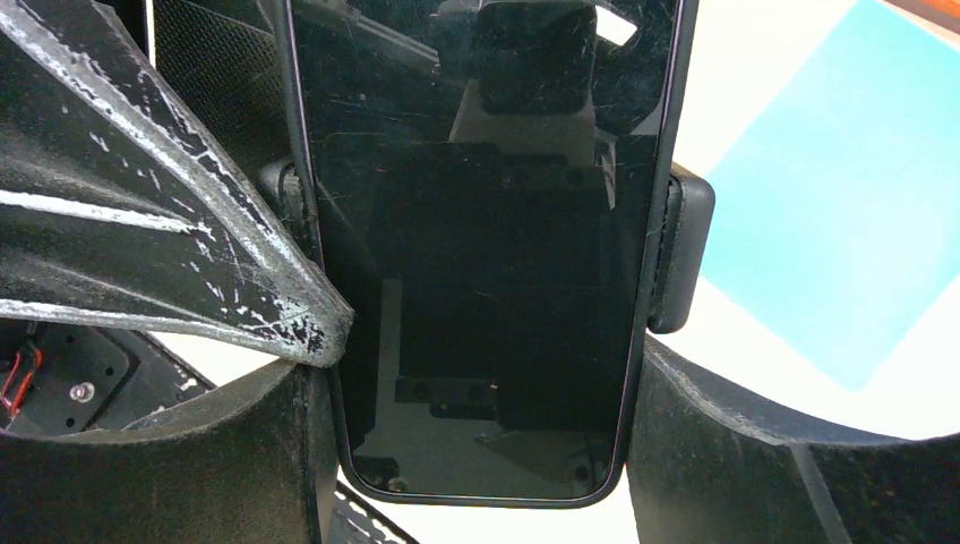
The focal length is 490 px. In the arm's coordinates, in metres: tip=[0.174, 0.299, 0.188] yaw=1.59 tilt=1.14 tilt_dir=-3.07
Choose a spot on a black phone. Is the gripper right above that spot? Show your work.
Black phone: at (485, 112)
Spot straight below the gripper: (483, 330)
Gap right in the picture ≈ 0.008 m
Gap up in the picture ≈ 0.031 m
Picture right, in the arm's axes = (cos(yaw), sin(yaw)) = (cos(1.59), sin(1.59)) = (-0.019, 1.000)
Picture up, in the arm's axes = (-sin(yaw), cos(yaw)) = (-1.000, -0.019)
Move = gap right * picture right + gap up * picture up = 0.008 * (-0.019, 1.000) + 0.031 * (-1.000, -0.019) = (-0.031, 0.007) m
Target = tip + move = (0.174, 0.299) + (-0.031, 0.007) = (0.143, 0.306) m
Length of the move = sqrt((-0.031)^2 + 0.007^2) = 0.032 m
Lined up (within 0.02 m)? 0.032 >= 0.02, so no
